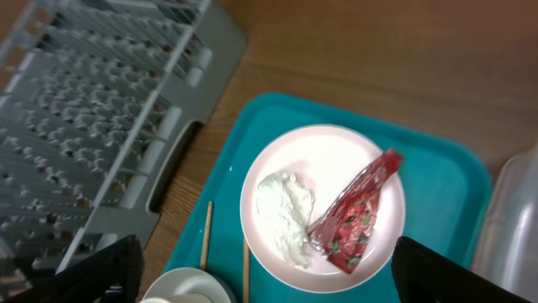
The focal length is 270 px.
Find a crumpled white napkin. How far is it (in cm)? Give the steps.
Position in the image: (284, 214)
Edge pixels: (281, 255), (287, 170)
Size in pixels = √((287 − 281)² + (255 − 170)²) = 85 px
True size ≈ 10.0 cm
Distance = focal length × true size ÷ size in pixels = 270 × 10.0 ÷ 85 = 31.8 cm
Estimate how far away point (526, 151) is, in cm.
26.5
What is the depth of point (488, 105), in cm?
29.2
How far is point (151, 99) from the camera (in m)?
0.343
